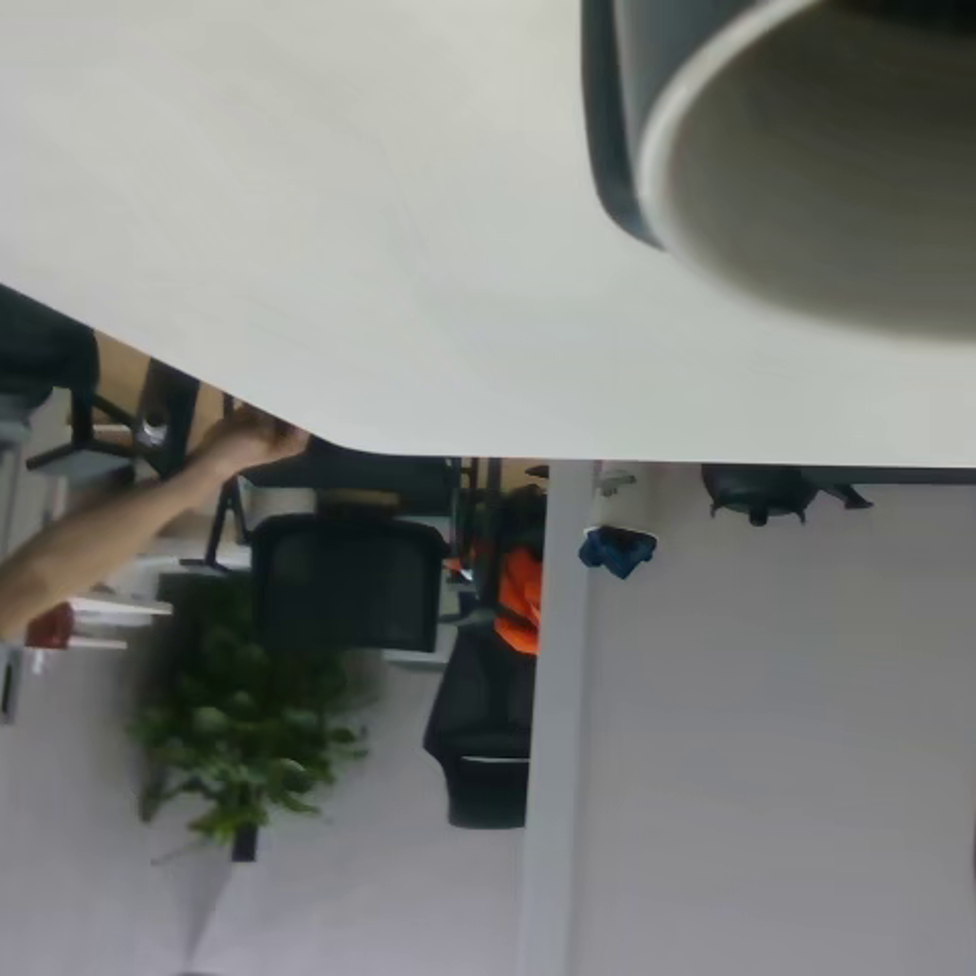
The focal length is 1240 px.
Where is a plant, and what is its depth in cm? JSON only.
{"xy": [238, 733], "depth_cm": 371.9}
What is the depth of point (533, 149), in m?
0.309
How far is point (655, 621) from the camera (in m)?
1.489
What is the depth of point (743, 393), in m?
0.521
